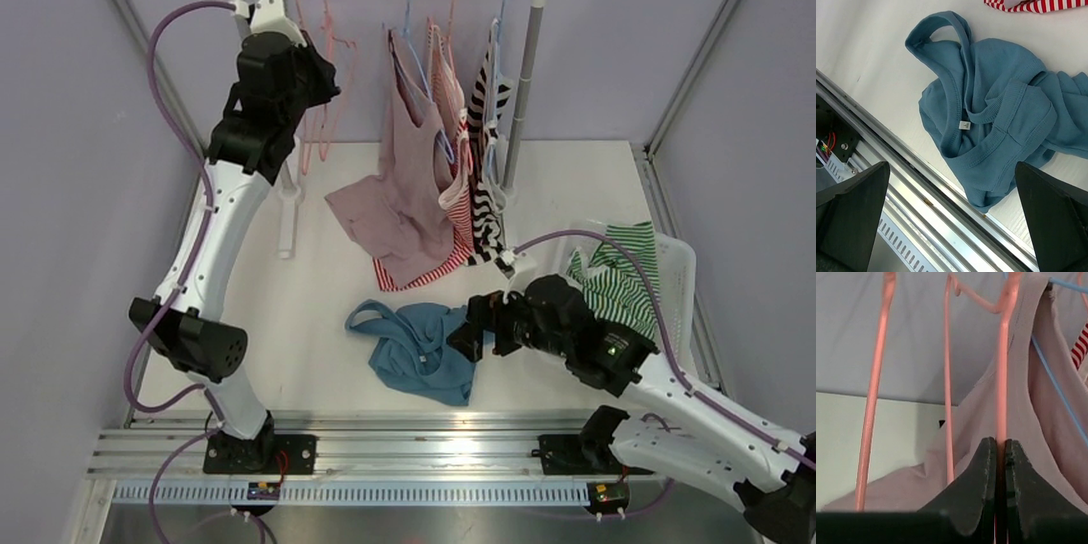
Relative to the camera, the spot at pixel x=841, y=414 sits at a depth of sixty-two centimetres.
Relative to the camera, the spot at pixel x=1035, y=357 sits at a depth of thirty-five centimetres.
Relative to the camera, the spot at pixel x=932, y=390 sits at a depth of sixty-three centimetres.
